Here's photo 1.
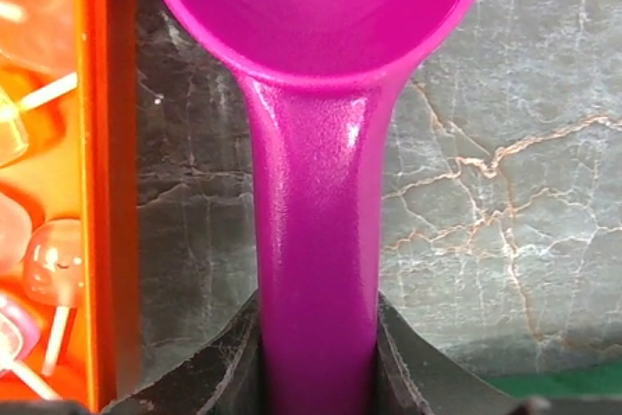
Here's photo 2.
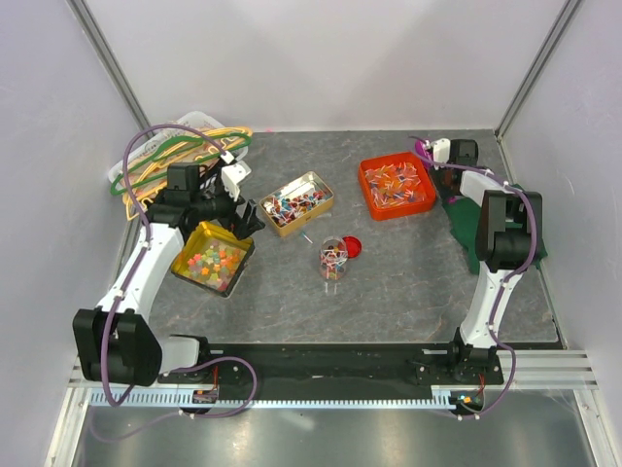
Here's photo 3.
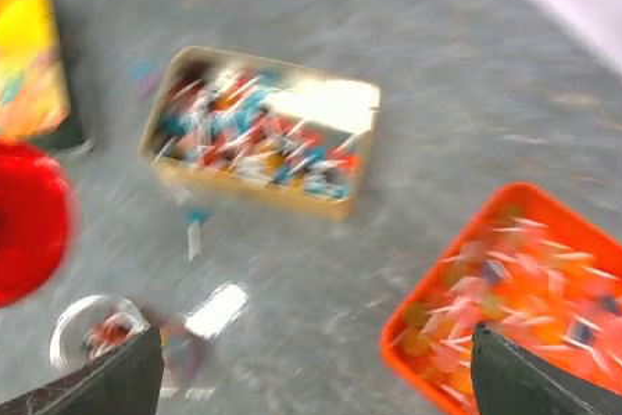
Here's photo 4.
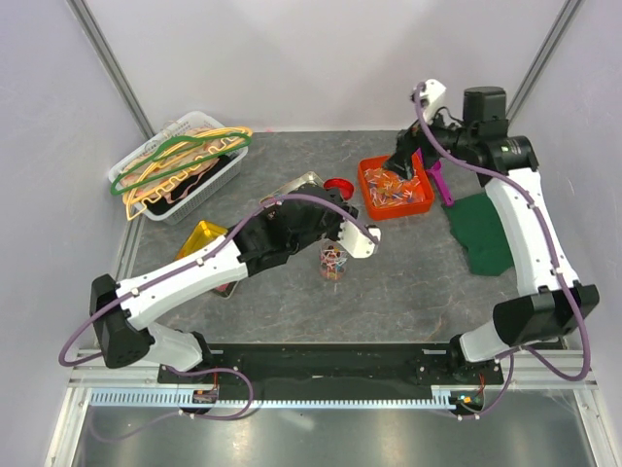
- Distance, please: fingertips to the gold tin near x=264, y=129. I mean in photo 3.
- 40.2 cm
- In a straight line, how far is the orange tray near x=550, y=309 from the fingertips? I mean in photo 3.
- 36.6 cm
